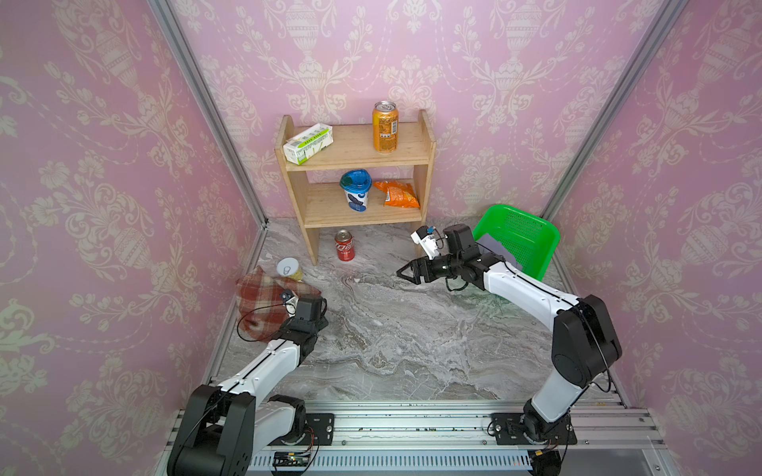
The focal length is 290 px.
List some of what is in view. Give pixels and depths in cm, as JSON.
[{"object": "small black circuit board", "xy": [281, 459], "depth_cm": 74.3}, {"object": "black power connector", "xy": [544, 460], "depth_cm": 73.3}, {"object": "yellow white can", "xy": [286, 267], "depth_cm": 101.2}, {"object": "wooden two-tier shelf", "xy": [349, 183], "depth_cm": 89.2}, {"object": "red cola can", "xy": [343, 237], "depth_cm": 102.5}, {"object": "orange snack bag", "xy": [400, 193], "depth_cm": 92.3}]
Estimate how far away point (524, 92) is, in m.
0.863
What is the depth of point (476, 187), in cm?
113.3
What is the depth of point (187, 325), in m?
0.822
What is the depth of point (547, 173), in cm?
109.3
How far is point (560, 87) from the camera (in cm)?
84.9
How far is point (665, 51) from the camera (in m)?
0.732
